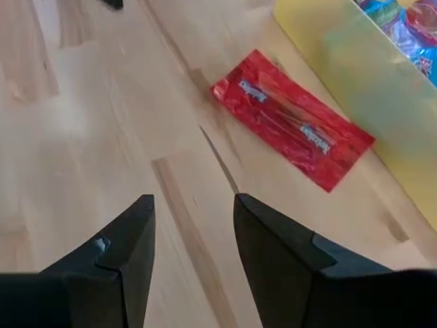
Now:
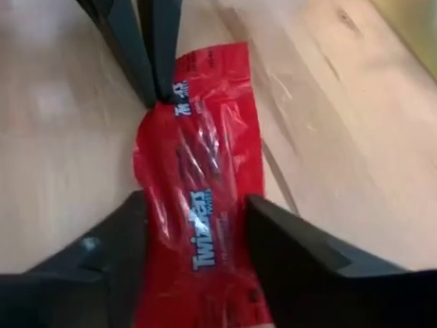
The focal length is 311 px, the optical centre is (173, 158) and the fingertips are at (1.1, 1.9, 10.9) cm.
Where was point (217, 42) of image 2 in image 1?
[191, 95]
